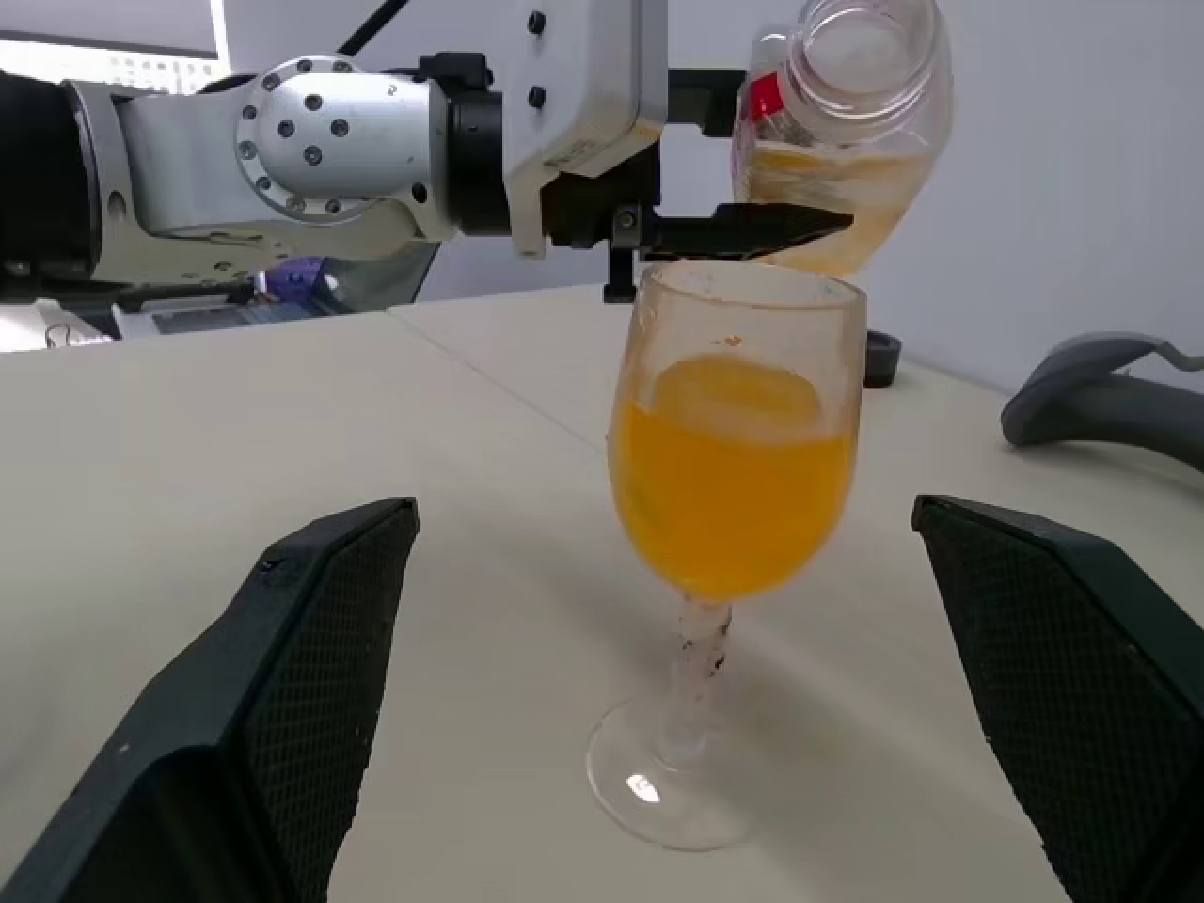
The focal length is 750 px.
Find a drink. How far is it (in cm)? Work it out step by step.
Location: (734, 469)
Endpoints: (612, 450), (839, 511)
Apparent size = sqrt((839 - 612)^2 + (511 - 450)^2) = 235 px
True size ≈ 6.2 cm
Depth = focal length * true size / apparent size = 750 * 6.2 / 235 = 19.8 cm
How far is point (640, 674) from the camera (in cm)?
30.3
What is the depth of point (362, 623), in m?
0.081
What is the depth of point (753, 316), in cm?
17.1
